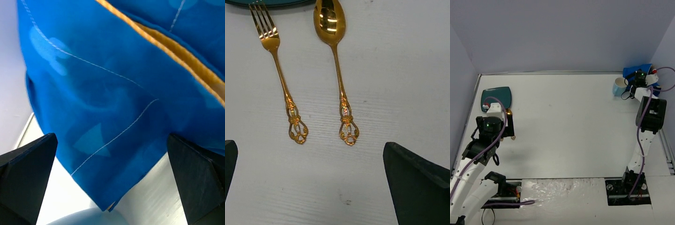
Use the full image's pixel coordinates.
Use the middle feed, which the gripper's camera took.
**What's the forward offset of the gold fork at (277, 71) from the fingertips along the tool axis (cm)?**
~18.7 centimeters

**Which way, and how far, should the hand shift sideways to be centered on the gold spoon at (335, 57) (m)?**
0.027 meters to the right

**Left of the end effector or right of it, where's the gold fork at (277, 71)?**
left

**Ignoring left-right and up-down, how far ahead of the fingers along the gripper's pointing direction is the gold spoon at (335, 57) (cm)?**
~19.5 centimeters

